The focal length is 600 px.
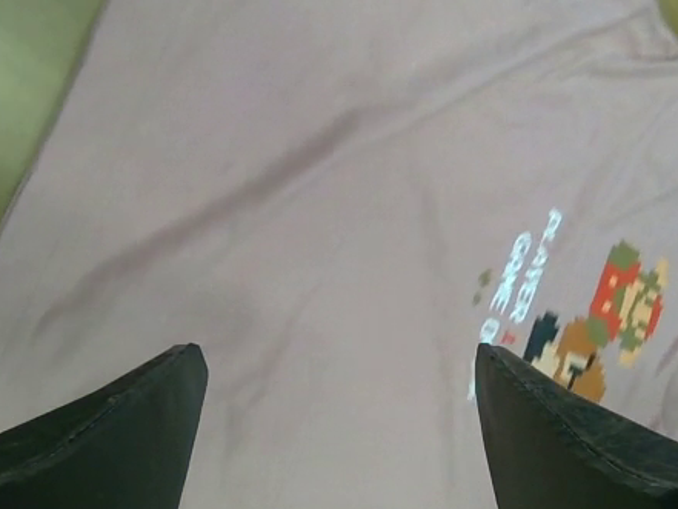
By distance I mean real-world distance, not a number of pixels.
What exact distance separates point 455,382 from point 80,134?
26.1 cm

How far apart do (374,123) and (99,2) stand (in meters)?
0.142

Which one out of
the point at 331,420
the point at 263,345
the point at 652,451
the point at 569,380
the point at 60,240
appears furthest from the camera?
the point at 569,380

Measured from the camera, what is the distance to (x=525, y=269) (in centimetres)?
40.5

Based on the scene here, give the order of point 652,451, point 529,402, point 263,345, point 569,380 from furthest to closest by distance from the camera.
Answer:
point 569,380 → point 263,345 → point 529,402 → point 652,451

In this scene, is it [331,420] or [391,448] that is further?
[391,448]

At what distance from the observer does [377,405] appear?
1.161 feet

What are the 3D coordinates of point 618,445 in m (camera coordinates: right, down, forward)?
(0.039, 0.026, 0.080)

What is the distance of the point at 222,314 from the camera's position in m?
0.295

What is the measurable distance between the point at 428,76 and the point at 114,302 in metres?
0.205

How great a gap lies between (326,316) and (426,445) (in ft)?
0.397

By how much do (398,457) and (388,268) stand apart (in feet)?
0.400

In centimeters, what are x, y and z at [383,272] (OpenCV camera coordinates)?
(2.6, 1.1, 34.3)

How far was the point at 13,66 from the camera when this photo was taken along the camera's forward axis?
23.8 cm

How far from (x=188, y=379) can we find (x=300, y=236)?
0.177 m

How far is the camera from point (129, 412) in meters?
0.105

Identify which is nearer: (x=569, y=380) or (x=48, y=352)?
(x=48, y=352)

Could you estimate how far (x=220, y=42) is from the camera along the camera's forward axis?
27.8cm

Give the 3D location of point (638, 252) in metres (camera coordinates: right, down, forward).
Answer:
(0.241, -0.001, 0.474)

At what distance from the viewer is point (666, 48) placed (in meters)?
0.452

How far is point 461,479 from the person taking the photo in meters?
0.401

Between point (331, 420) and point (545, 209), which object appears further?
point (545, 209)

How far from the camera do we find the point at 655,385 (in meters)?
0.516
